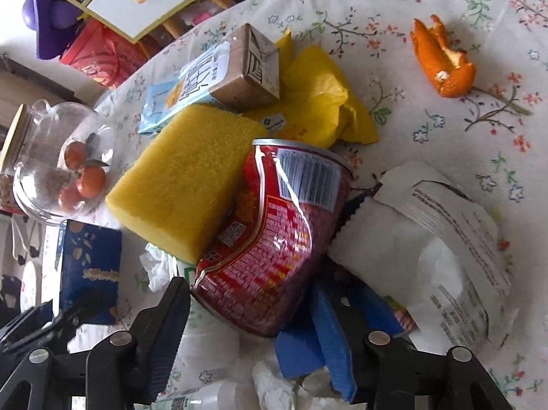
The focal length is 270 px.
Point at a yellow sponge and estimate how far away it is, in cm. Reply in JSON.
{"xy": [174, 197], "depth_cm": 13.8}
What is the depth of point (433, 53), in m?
0.12
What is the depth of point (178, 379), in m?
0.18
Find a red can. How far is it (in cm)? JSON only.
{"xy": [252, 273], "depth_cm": 11.3}
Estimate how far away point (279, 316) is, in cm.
10.9
